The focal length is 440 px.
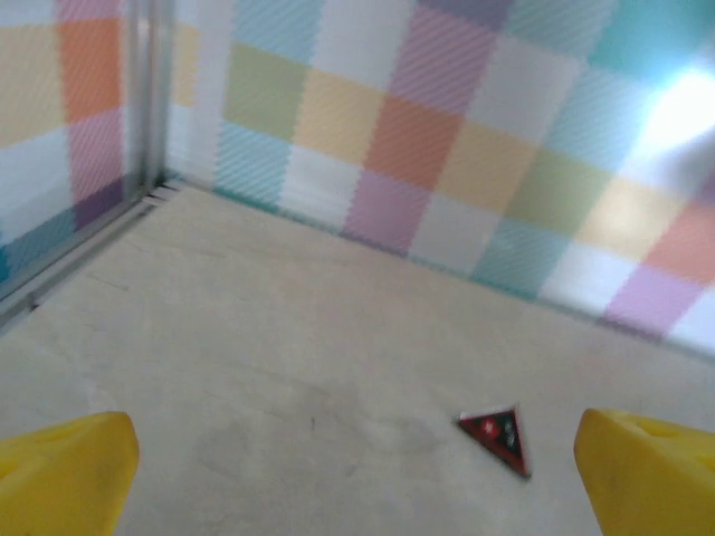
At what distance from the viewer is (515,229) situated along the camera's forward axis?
0.521 m

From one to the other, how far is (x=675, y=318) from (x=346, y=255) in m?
0.422

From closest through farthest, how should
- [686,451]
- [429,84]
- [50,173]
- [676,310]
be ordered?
1. [686,451]
2. [50,173]
3. [429,84]
4. [676,310]

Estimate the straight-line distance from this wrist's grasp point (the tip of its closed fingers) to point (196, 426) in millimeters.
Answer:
232

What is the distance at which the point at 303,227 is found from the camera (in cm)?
52.6

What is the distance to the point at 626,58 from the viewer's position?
417 mm

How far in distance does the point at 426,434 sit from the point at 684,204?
15.48 inches

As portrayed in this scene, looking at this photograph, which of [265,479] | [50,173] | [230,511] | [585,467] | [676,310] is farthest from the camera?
[676,310]

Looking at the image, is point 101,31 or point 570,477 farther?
point 101,31

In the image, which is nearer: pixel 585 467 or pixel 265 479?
pixel 585 467

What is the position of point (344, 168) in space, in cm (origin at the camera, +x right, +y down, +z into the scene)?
(-0.8, -11.9, 51.5)

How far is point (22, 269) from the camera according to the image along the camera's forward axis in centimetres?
38.9

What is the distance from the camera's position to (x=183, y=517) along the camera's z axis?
243mm

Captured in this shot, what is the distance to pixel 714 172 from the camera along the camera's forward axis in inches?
17.93

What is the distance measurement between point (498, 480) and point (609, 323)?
1.127 ft

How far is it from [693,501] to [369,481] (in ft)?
0.832

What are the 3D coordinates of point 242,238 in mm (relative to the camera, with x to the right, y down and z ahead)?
(-116, -34, 472)

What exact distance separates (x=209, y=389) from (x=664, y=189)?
500 mm

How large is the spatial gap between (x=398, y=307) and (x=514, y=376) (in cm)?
13.0

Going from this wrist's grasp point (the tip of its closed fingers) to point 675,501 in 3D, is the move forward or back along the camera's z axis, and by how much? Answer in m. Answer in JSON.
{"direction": "back", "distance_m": 0.026}

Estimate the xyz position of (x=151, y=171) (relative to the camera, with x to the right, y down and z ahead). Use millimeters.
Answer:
(-240, -118, 525)

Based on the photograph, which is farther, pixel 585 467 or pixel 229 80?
pixel 229 80

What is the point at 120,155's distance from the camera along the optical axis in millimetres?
494

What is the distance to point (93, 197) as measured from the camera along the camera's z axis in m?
0.470

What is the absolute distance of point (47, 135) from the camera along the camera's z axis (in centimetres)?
38.2

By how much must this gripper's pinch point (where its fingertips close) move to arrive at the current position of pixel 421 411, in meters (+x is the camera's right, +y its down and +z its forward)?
(0.056, 0.079, 0.258)

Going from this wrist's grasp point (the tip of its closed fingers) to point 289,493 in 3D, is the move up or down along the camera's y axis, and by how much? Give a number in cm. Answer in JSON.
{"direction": "down", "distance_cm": 10.4}
